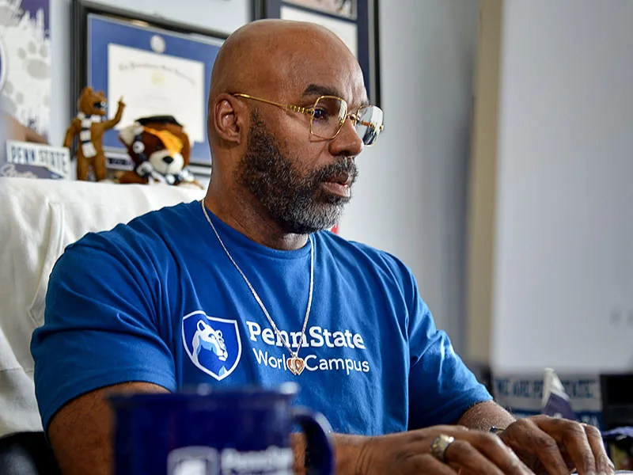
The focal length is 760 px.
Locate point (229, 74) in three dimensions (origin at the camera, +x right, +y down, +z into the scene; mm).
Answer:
(-159, -296, 1385)

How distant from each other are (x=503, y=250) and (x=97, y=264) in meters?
2.13

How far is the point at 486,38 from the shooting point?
119 inches

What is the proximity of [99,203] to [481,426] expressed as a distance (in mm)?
798

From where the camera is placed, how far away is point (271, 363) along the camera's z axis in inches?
45.7

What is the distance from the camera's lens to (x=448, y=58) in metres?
3.12

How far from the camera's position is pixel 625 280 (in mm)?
2955

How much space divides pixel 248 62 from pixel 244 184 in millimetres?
218

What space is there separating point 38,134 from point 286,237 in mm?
947

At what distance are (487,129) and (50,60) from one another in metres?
1.68

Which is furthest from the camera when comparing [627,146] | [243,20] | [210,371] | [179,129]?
[627,146]

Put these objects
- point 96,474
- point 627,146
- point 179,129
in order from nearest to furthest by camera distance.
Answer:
point 96,474 < point 179,129 < point 627,146

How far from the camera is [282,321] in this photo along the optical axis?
123cm

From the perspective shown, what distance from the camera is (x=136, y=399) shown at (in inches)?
15.2

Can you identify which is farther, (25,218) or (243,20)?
(243,20)

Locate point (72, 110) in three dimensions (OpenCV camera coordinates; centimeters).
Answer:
(-66, -34, 206)

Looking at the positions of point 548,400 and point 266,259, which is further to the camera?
point 548,400

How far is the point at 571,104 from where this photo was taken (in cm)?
299

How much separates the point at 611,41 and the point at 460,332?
129 cm

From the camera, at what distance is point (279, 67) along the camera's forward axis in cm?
133

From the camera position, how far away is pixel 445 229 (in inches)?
121

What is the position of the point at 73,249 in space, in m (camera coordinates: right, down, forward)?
(-0.36, 0.02, 1.13)

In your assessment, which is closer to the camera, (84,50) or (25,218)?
(25,218)
